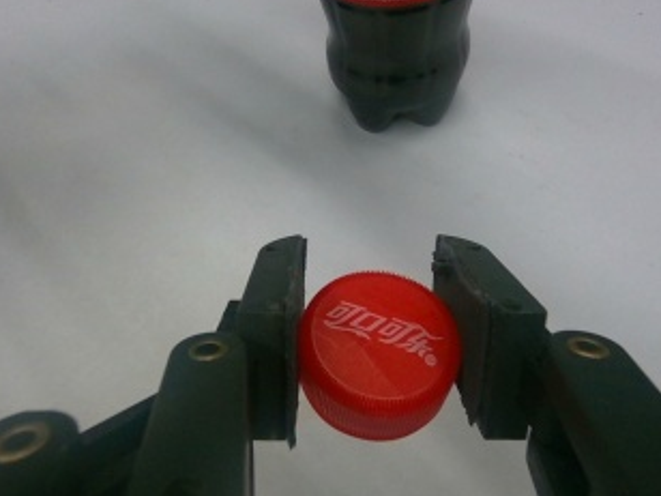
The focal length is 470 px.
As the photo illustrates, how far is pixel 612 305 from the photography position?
0.533 feet

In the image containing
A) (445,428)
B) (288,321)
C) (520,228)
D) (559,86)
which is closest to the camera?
(288,321)

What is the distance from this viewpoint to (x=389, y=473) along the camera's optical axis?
14.5 centimetres

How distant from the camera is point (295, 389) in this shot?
79mm

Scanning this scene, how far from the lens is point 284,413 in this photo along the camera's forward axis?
2.97 inches

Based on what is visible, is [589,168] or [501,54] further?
[501,54]

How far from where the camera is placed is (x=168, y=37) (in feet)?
0.924

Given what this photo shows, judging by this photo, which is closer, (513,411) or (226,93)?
(513,411)

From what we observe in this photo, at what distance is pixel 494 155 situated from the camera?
20.2cm

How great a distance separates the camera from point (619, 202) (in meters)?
0.182

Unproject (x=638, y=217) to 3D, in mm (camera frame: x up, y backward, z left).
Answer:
(12, -178, -118)

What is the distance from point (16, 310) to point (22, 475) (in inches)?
6.87

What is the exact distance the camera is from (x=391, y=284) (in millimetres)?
88

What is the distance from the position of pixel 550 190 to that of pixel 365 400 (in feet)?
0.491

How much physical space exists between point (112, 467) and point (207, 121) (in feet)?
0.665

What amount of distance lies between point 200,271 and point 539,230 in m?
0.136

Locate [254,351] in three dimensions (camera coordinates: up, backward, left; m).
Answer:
(-0.016, -0.074, 0.012)

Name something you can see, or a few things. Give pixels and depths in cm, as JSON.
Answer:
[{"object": "red cap", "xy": [378, 353], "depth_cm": 8.0}]
